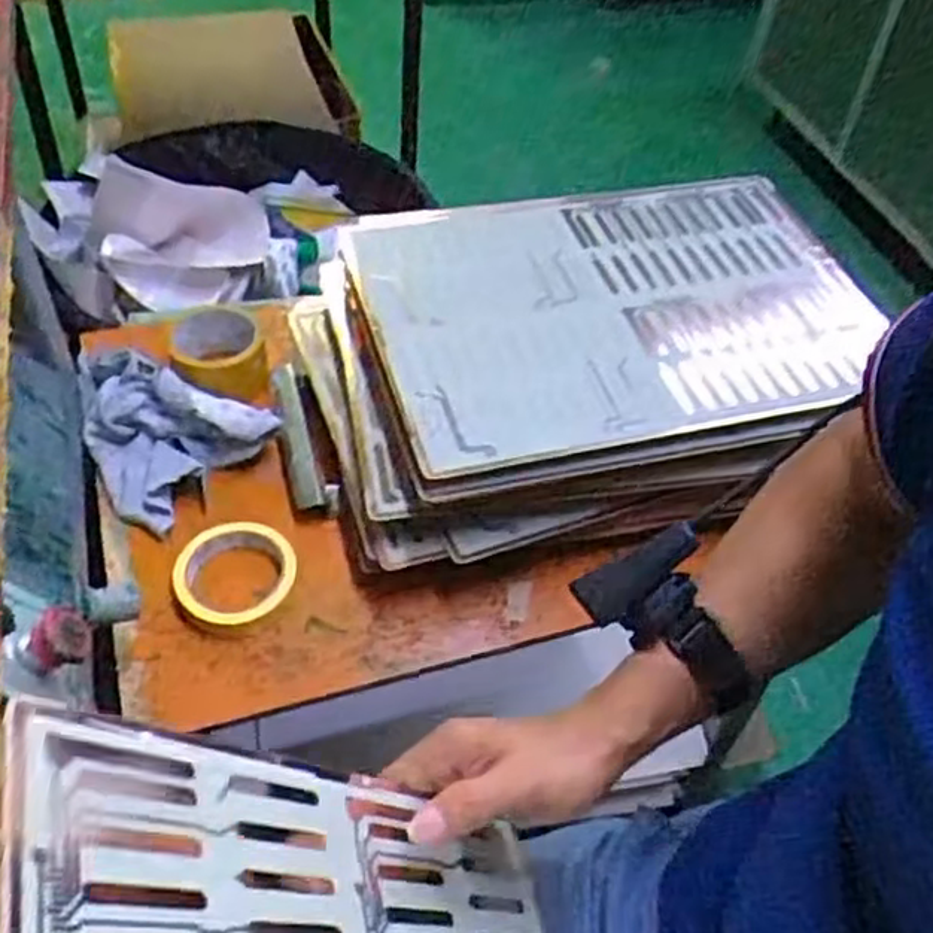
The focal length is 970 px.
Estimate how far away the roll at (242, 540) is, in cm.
78.4
